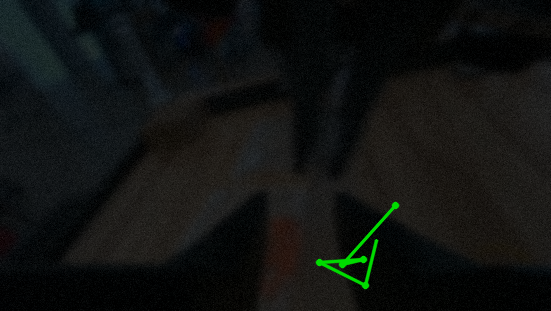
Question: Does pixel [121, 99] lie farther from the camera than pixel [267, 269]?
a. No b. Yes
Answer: b

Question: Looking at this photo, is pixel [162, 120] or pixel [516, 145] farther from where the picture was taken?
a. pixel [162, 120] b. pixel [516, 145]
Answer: a

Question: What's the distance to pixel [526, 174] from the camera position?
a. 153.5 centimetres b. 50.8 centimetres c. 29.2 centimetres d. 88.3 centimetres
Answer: c

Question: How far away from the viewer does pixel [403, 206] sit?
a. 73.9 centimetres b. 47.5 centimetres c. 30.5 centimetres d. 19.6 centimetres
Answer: c

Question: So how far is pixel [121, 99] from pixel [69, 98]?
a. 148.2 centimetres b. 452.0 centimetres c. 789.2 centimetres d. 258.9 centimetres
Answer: a

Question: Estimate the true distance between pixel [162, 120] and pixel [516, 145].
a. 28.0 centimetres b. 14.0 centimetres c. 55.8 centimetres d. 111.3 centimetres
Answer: c

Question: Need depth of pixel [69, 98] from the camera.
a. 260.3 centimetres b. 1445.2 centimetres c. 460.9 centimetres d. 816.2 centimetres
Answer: c

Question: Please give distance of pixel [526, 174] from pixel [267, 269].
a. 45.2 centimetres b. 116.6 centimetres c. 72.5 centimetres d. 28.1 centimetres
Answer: d

